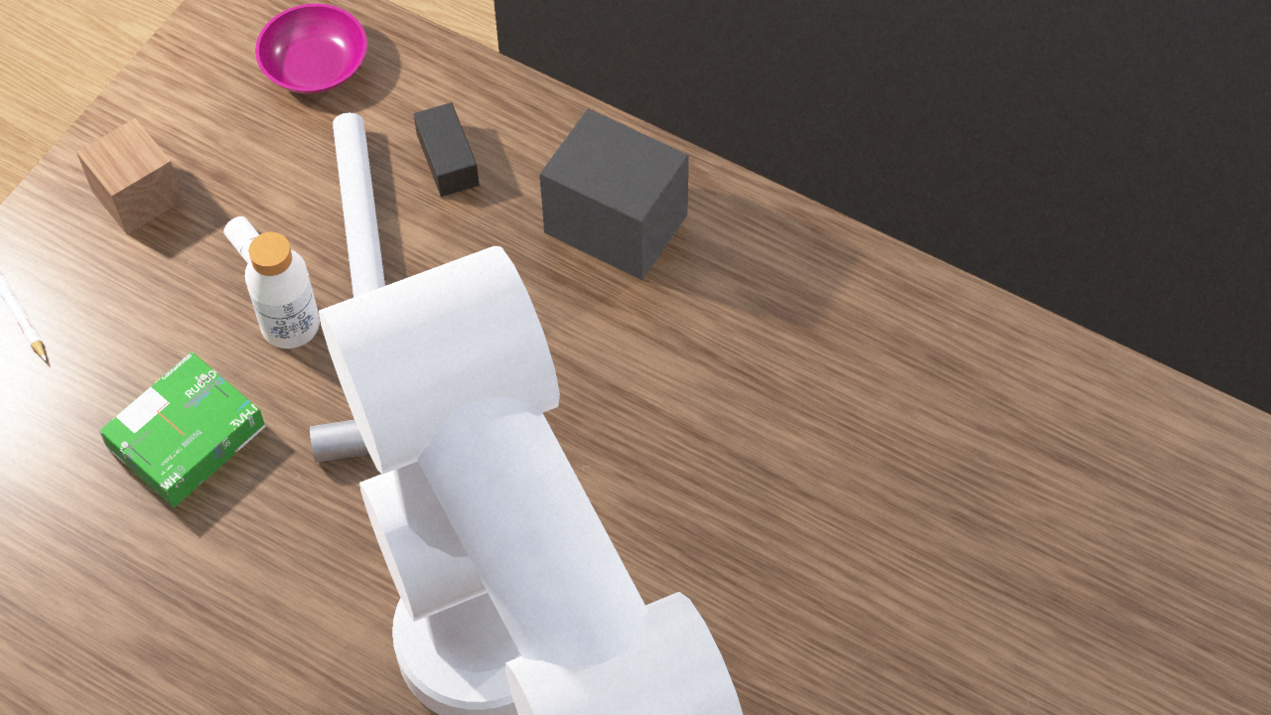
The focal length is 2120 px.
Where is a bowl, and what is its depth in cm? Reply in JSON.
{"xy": [311, 48], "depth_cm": 176.4}
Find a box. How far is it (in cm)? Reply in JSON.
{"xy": [183, 429], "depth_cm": 155.3}
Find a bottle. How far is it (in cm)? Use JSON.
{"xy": [281, 292], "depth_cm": 155.7}
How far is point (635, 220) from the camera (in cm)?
158.3
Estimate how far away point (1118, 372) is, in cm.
160.2
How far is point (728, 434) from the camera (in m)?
1.58
